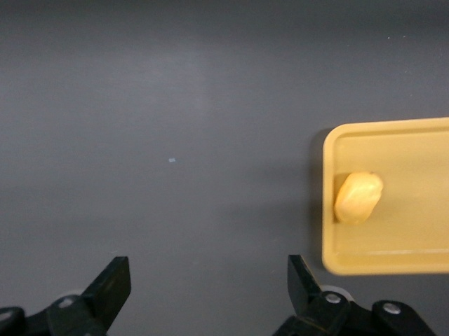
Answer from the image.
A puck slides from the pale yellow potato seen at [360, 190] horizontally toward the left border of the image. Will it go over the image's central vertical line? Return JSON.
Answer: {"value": "yes"}
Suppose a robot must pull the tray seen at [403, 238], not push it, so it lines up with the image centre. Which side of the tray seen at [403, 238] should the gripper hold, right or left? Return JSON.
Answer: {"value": "left"}
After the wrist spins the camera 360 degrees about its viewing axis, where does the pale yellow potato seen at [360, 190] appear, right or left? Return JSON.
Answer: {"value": "right"}
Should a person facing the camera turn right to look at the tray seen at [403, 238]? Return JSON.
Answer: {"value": "no"}
